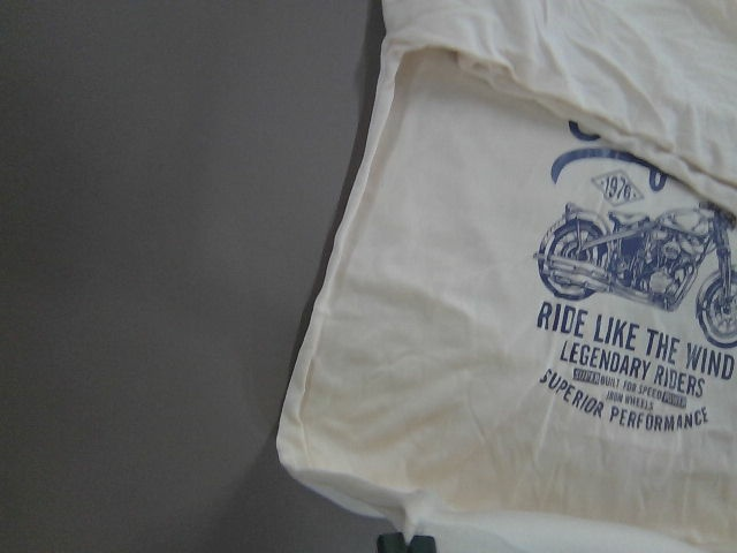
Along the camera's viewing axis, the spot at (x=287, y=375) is 29 cm out.
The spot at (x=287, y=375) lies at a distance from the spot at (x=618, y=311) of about 21 cm.
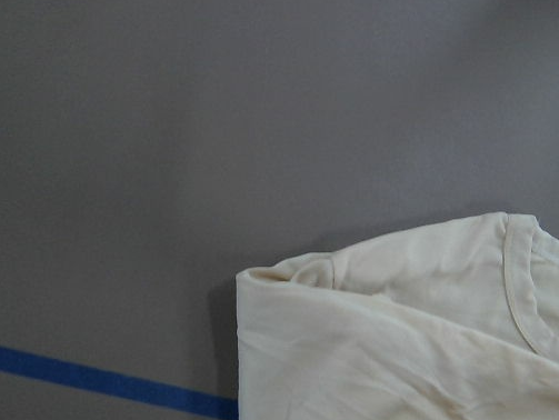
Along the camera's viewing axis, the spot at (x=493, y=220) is 31 cm out.
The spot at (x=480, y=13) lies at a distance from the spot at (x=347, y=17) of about 10 cm.
